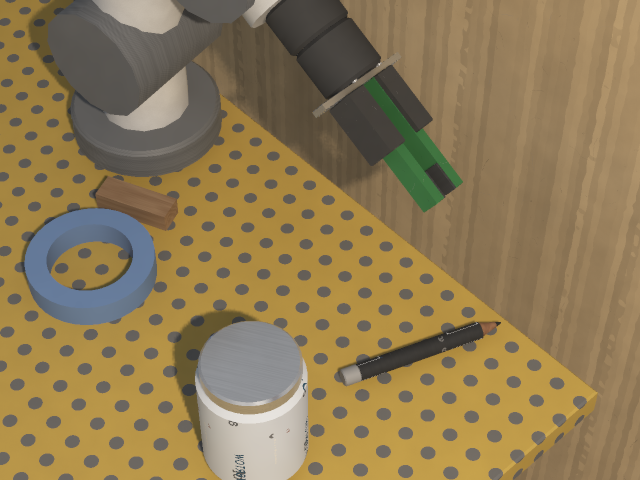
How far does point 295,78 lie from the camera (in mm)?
1797

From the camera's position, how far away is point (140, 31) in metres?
1.30

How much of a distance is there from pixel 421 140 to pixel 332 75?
93 mm

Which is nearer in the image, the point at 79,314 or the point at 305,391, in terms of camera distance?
the point at 305,391

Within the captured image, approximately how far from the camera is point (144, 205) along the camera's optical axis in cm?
136.1

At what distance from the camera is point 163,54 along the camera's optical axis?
4.324 ft

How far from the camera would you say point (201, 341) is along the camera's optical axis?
1.28m

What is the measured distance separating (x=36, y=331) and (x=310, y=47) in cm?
34.4

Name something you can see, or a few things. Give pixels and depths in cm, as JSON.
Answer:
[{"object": "marker", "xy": [415, 352], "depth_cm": 126.0}]

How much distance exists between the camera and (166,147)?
54.57 inches

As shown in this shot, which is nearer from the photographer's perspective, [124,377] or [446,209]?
[124,377]

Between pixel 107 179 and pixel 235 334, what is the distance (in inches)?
11.93

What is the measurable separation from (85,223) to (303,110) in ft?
1.77

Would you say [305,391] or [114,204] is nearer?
[305,391]

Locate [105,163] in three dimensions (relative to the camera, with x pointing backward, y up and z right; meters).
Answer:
(-1.403, 0.072, -0.201)

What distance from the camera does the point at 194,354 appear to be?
1.28 metres

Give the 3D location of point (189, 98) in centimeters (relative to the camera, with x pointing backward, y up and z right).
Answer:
(-142.8, 13.5, -12.5)

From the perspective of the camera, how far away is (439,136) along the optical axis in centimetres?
162.6
